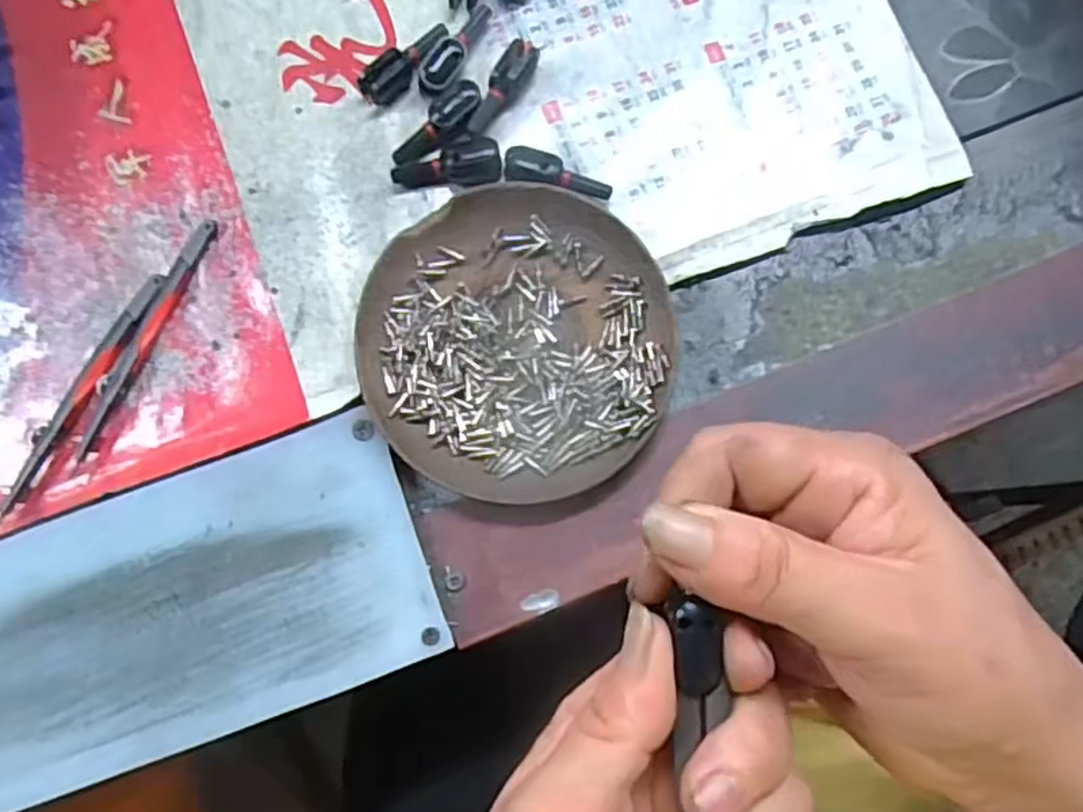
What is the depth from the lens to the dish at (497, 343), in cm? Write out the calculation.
Edges: (354, 343), (678, 343)
True size parallel to the image plane ≈ 12.2 cm
Apparent size = 678 - 354 = 324 px
Focal length ≈ 800 px
Depth = focal length * true size / apparent size = 800 * 12.2 / 324 = 30.1 cm
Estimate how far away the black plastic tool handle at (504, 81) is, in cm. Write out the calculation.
Edges: (531, 41), (475, 134)
True size parallel to the image plane ≈ 4.4 cm
Apparent size = sqrt((531 - 475)^2 + (134 - 41)^2) = 109 px
Depth = focal length * true size / apparent size = 800 * 4.4 / 109 = 32.3 cm
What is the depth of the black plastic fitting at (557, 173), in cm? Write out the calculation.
Edges: (503, 166), (612, 187)
True size parallel to the image plane ≈ 4.4 cm
Apparent size = sqrt((612 - 503)^2 + (187 - 166)^2) = 111 px
Depth = focal length * true size / apparent size = 800 * 4.4 / 111 = 31.7 cm
